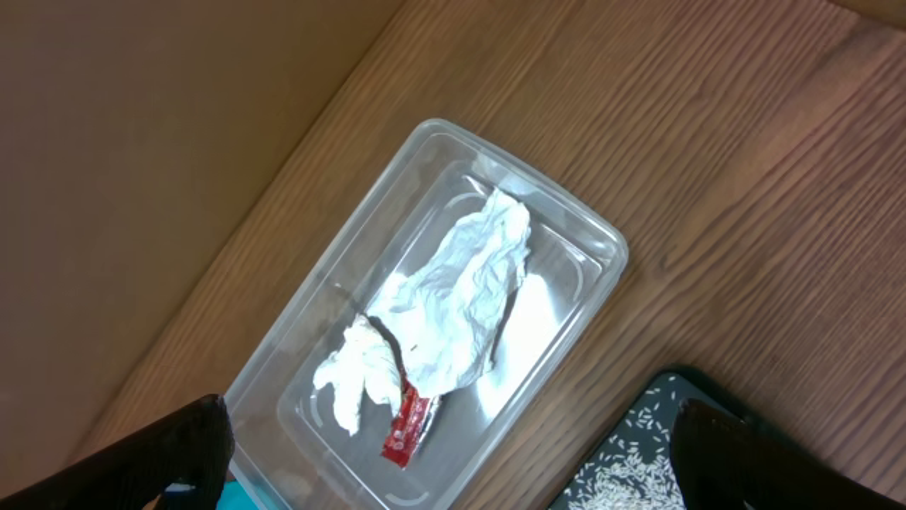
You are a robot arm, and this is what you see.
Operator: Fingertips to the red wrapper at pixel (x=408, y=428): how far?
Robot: The red wrapper at pixel (x=408, y=428) is 31.4 centimeters away.
